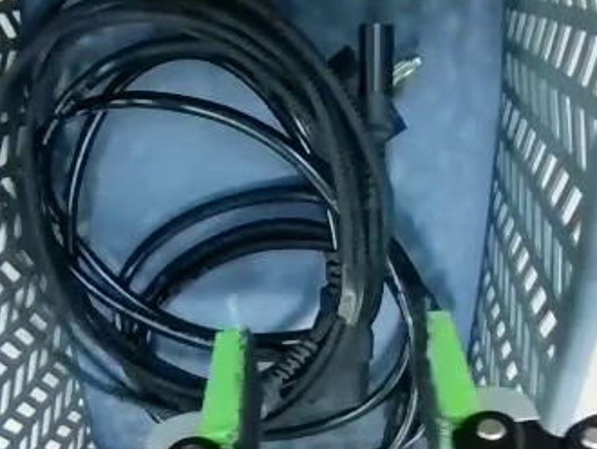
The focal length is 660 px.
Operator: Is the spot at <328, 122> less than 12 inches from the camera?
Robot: yep
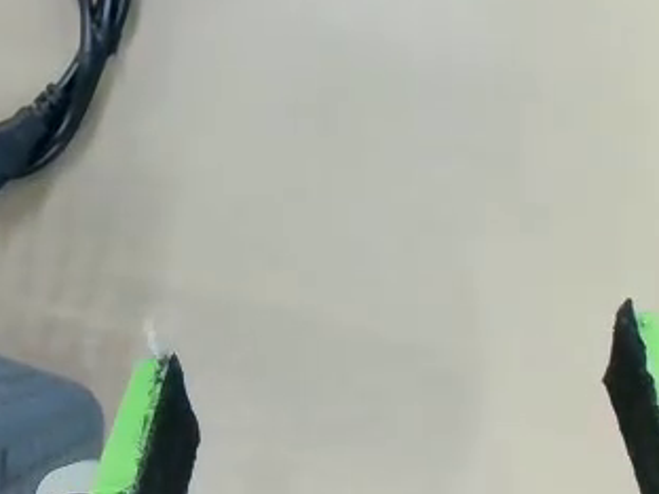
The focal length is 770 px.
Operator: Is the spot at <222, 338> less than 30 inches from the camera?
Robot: yep
